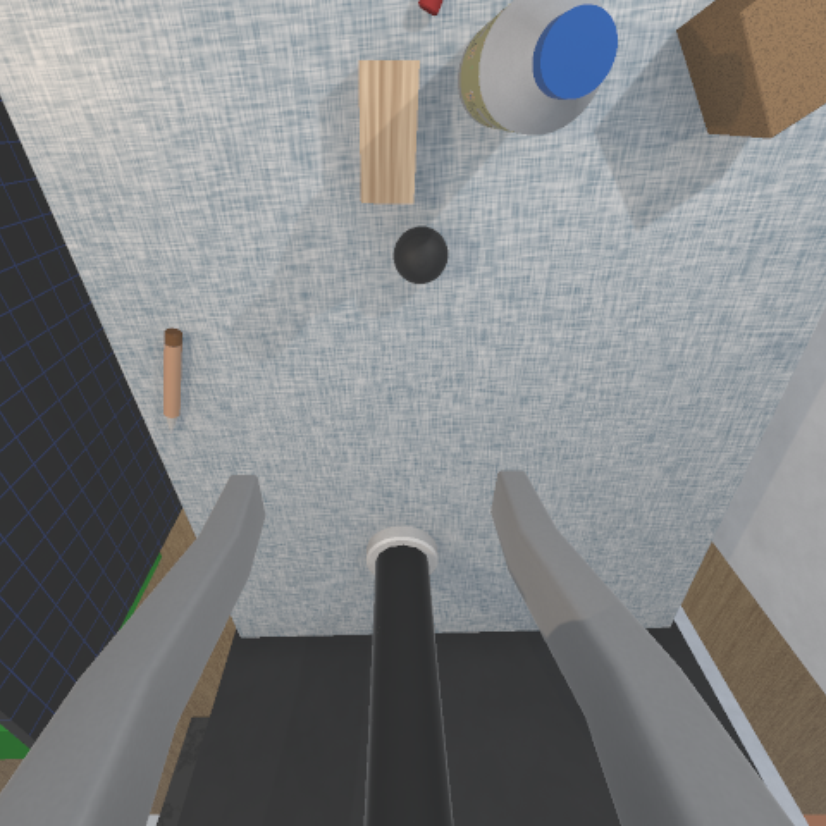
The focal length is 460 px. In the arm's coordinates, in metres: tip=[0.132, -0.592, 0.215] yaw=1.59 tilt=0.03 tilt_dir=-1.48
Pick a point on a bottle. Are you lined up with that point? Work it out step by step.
Bottle: at (530, 66)
Spot straight below the gripper: (387, 235)
Offset right in the picture ≈ 0.064 m
Offset up in the picture ≈ 0.101 m
Picture right, in the arm's axes = (cos(yaw), sin(yaw)) = (cos(1.59), sin(1.59)) = (-0.019, 1.000)
Picture up, in the arm's axes = (-sin(yaw), cos(yaw)) = (-1.000, -0.019)
Move = offset right × picture right + offset up × picture up = 0.064 × (-0.019, 1.000) + 0.101 × (-1.000, -0.019) = (-0.102, 0.062) m
New position = tip + move = (0.132, -0.592) + (-0.102, 0.062) = (0.030, -0.530) m
Length of the move = √((-0.102)² + 0.062²) = 0.119 m
Lined up (within 0.02 m)? 0.119 ≥ 0.02, so no
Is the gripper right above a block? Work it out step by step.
Block: at (388, 129)
Spot straight below the gripper: (387, 235)
Offset right in the picture ≈ 0.000 m
Offset up in the picture ≈ 0.073 m
Picture right, in the arm's axes = (cos(yaw), sin(yaw)) = (cos(1.59), sin(1.59)) = (-0.019, 1.000)
Picture up, in the arm's axes = (-sin(yaw), cos(yaw)) = (-1.000, -0.019)
Move = offset right × picture right + offset up × picture up = 0.000 × (-0.019, 1.000) + 0.073 × (-1.000, -0.019) = (-0.073, -0.001) m
New position = tip + move = (0.132, -0.592) + (-0.073, -0.001) = (0.059, -0.593) m
Length of the move = √((-0.073)² + (-0.001)²) = 0.073 m
Lined up (within 0.02 m)? 0.073 ≥ 0.02, so no
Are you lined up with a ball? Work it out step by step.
Ball: at (420, 255)
Spot straight below the gripper: (387, 235)
Offset right in the picture ≈ 0.025 m
Offset up in the picture ≈ -0.005 m
Picture right, in the arm's axes = (cos(yaw), sin(yaw)) = (cos(1.59), sin(1.59)) = (-0.019, 1.000)
Picture up, in the arm's axes = (-sin(yaw), cos(yaw)) = (-1.000, -0.019)
Move = offset right × picture right + offset up × picture up = 0.025 × (-0.019, 1.000) + (-0.005) × (-1.000, -0.019) = (0.005, 0.025) m
New position = tip + move = (0.132, -0.592) + (0.005, 0.025) = (0.137, -0.567) m
Length of the move = √(0.005² + 0.025²) = 0.025 m
Lined up (within 0.02 m)? 0.025 ≥ 0.02, so no
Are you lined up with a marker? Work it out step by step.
Marker: at (172, 376)
Spot straight below the gripper: (387, 235)
Offset right in the picture ≈ -0.201 m
Offset up in the picture ≈ -0.123 m
Picture right, in the arm's axes = (cos(yaw), sin(yaw)) = (cos(1.59), sin(1.59)) = (-0.019, 1.000)
Picture up, in the arm's axes = (-sin(yaw), cos(yaw)) = (-1.000, -0.019)
Move = offset right × picture right + offset up × picture up = -0.201 × (-0.019, 1.000) + (-0.123) × (-1.000, -0.019) = (0.127, -0.199) m
New position = tip + move = (0.132, -0.592) + (0.127, -0.199) = (0.259, -0.791) m
Length of the move = √(0.127² + (-0.199)²) = 0.236 m
Lined up (within 0.02 m)? 0.236 ≥ 0.02, so no
